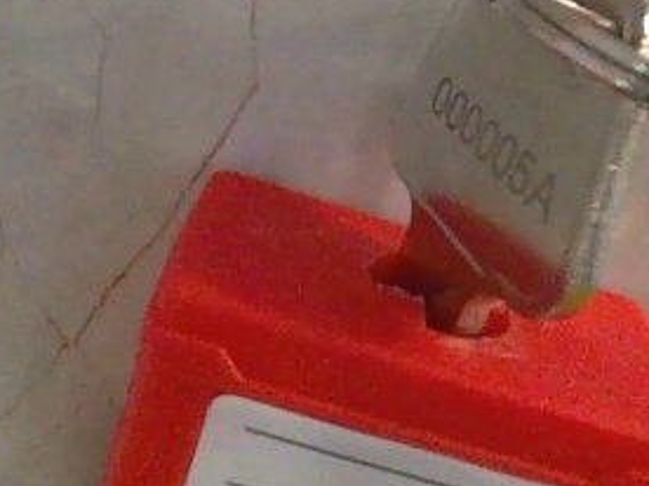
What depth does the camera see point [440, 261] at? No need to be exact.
Somewhere near 6 cm.
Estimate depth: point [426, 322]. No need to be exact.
Roughly 6 cm from the viewpoint.
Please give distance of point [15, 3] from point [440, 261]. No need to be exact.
They're about 4 cm apart.
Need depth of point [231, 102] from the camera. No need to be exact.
Roughly 7 cm from the viewpoint.
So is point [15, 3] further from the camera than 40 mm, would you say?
Yes.
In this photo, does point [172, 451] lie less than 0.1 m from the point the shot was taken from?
Yes.
